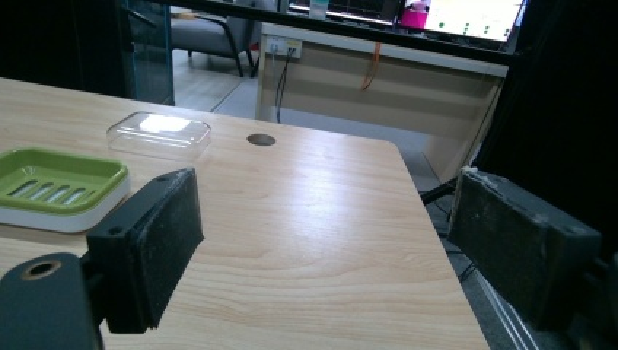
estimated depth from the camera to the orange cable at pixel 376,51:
141 centimetres
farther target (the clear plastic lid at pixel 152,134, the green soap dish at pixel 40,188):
The clear plastic lid
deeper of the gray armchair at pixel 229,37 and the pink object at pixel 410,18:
The gray armchair
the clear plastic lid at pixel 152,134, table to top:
4 centimetres
